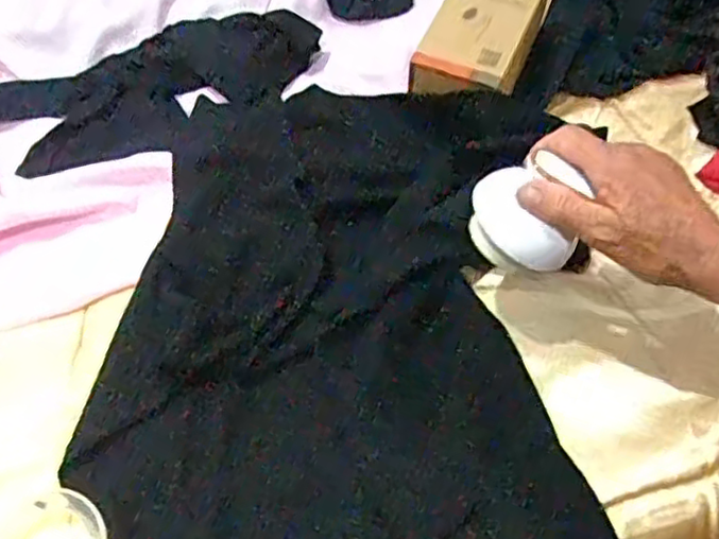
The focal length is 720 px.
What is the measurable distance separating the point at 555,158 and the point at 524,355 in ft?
0.466

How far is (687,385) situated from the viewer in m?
0.479

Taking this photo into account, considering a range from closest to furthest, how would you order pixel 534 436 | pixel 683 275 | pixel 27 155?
pixel 683 275, pixel 534 436, pixel 27 155

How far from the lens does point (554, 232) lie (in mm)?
460

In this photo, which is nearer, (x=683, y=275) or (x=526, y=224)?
(x=683, y=275)

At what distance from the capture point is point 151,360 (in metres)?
0.514

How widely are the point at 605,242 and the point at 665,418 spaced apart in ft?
0.423

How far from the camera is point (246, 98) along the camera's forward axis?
0.720m

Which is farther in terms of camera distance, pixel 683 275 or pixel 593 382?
pixel 593 382

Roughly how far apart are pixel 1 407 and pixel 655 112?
61.4 centimetres

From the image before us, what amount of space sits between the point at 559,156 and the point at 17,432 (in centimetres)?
41.6

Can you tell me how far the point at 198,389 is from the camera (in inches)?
19.30

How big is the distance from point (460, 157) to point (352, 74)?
0.601 feet

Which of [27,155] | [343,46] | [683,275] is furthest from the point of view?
[343,46]

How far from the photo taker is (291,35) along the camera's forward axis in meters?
0.761

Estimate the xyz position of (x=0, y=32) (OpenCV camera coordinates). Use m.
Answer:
(-0.376, -0.249, 0.769)

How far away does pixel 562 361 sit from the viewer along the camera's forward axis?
0.505 metres

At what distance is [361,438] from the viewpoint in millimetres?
479

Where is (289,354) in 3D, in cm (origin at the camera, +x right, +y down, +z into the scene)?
(-4.7, 5.9, 49.5)

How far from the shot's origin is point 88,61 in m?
0.772

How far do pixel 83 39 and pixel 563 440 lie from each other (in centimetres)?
63.0

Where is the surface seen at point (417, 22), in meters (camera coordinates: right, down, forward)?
(0.064, -0.268, 0.791)
